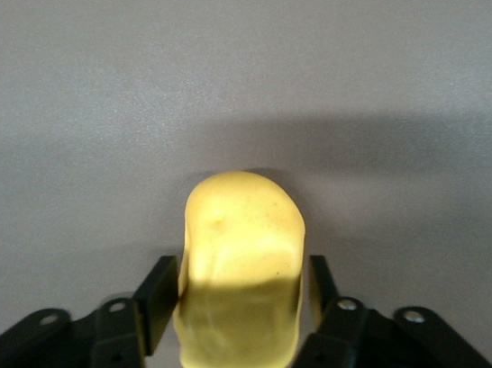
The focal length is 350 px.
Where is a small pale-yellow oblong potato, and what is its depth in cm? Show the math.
Pixel: (237, 314)
Edges: (181, 267), (301, 274)
Apparent size = √((301 − 181)² + (274 − 267)²) = 120 px
Physical size ≈ 4.9 cm
Distance = focal length × physical size ÷ apparent size = 350 × 4.9 ÷ 120 = 14.3 cm
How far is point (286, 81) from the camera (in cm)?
17.2
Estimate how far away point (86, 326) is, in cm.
11.0
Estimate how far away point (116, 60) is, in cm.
17.4
